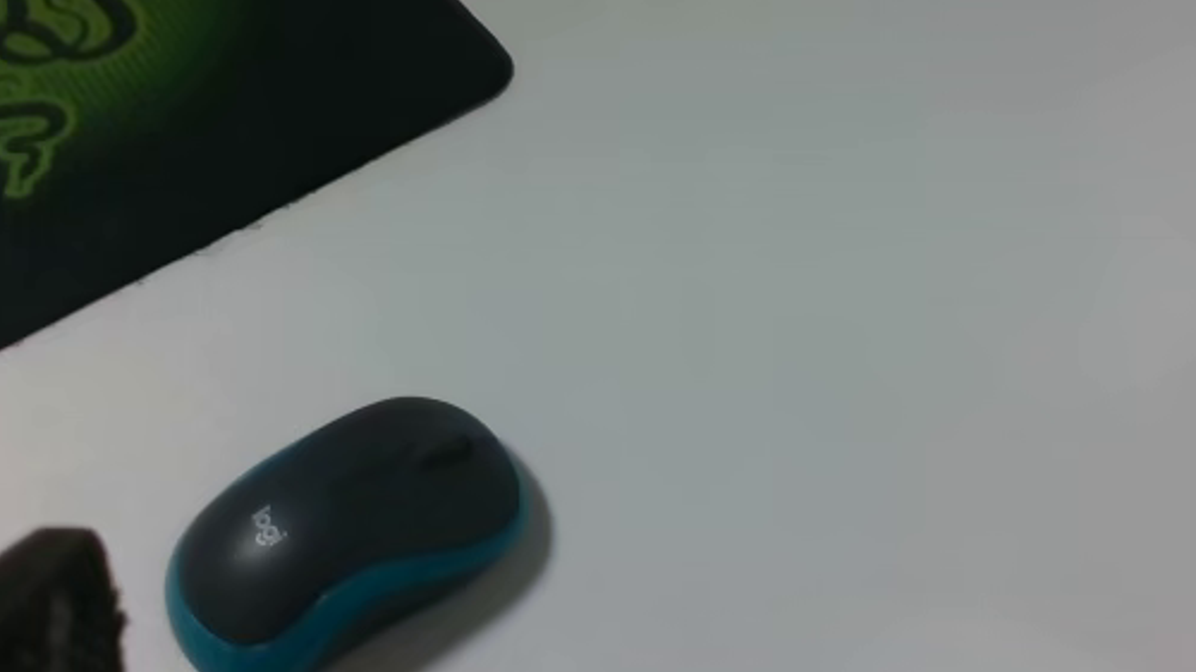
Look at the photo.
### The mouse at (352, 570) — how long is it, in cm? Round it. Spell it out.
ten centimetres

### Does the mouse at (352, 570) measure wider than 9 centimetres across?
nope

